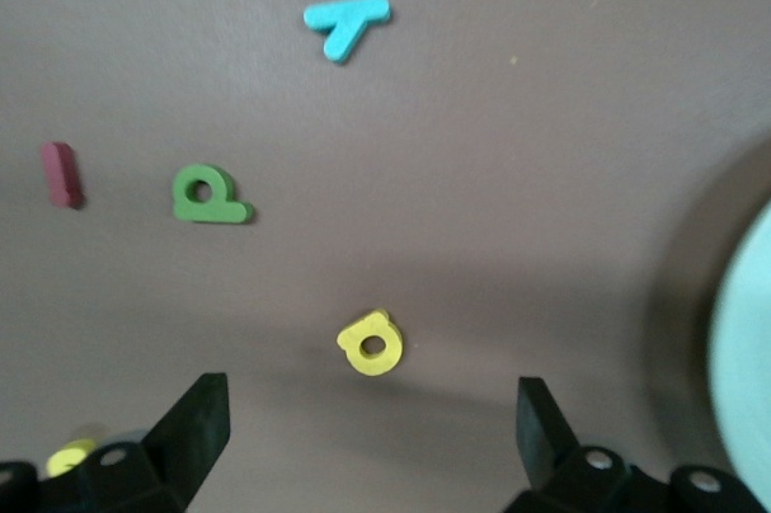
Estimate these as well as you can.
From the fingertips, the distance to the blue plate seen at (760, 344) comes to 6.3 inches.
